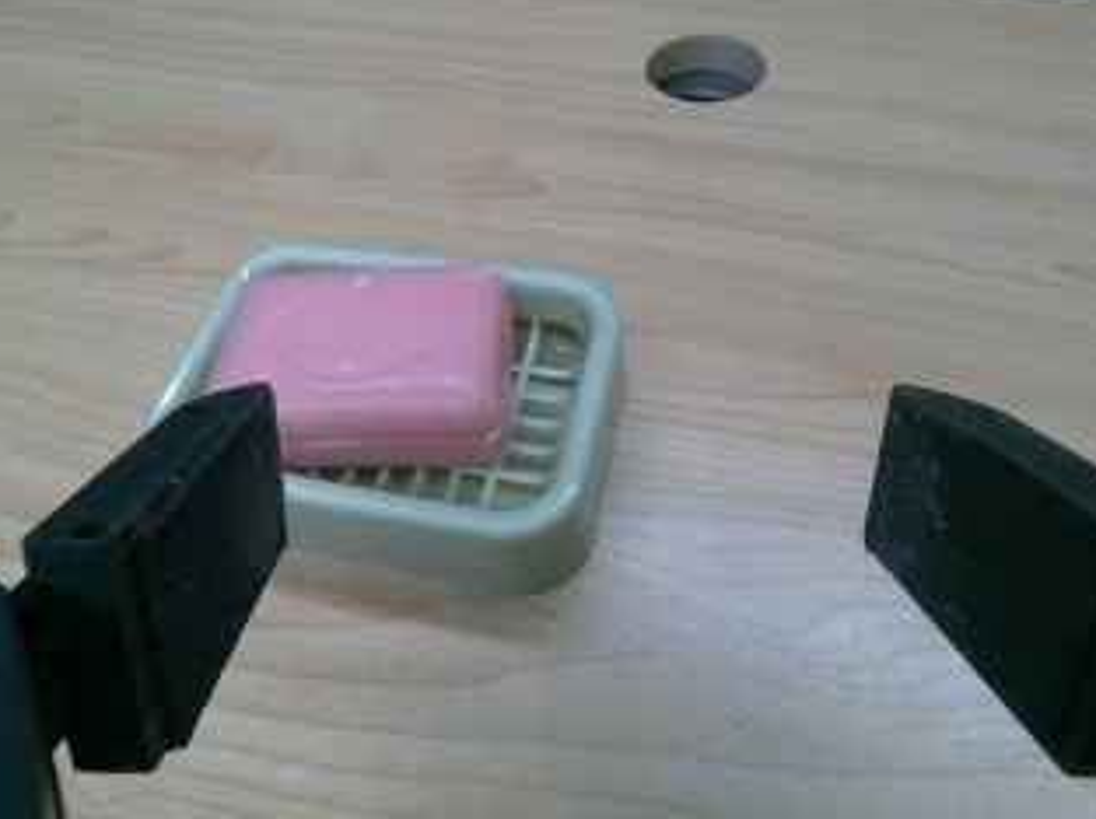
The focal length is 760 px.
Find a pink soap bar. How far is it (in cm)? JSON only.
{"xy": [372, 344], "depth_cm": 19.5}
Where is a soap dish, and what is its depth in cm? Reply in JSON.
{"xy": [491, 526], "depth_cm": 17.7}
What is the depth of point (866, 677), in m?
0.180
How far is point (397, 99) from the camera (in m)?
0.333
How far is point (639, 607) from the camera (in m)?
0.195
